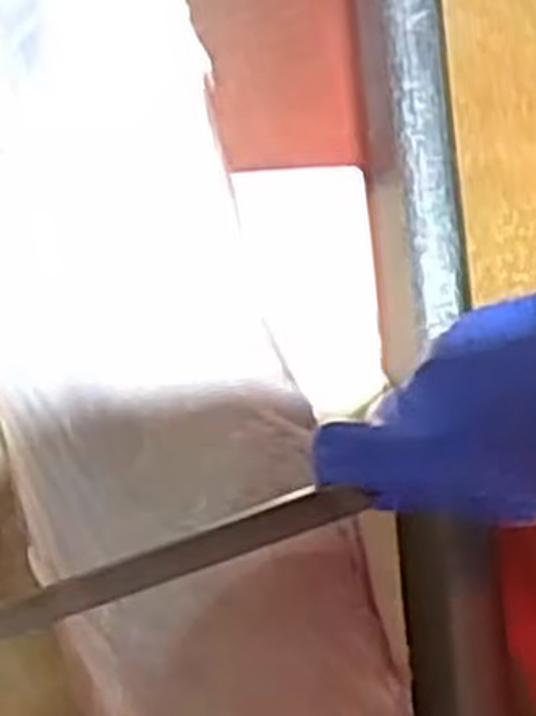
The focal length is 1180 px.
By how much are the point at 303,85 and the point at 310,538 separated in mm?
250

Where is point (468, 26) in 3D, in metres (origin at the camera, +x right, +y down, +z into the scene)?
(0.258, -0.413, 1.569)

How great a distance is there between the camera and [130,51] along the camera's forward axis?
1.799 ft

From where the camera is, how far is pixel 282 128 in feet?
1.953

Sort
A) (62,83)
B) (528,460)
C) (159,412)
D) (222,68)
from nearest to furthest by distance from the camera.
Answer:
1. (528,460)
2. (159,412)
3. (62,83)
4. (222,68)

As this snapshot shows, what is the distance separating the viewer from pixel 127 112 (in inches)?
21.12

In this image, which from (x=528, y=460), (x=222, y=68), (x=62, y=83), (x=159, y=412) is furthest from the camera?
(x=222, y=68)

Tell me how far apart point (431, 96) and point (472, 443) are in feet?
0.763

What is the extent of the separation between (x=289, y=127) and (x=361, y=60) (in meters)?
0.052

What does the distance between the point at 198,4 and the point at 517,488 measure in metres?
0.340

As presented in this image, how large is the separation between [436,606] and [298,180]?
0.210 meters

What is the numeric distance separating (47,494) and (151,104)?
0.180 metres

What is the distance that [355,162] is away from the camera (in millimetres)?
584

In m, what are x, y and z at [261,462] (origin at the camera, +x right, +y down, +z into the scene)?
(-0.002, 0.041, 0.465)

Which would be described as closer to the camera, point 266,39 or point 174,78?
point 174,78

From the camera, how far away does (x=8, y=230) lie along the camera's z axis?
506 mm

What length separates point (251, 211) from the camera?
57.0 centimetres

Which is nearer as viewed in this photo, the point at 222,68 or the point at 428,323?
the point at 428,323

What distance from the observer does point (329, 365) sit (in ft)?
1.779

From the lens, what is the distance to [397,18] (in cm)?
59.5

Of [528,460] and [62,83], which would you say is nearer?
[528,460]

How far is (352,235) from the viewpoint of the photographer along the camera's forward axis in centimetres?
56.7

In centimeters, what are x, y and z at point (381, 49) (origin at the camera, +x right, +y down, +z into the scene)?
(5.6, -14.6, 59.9)
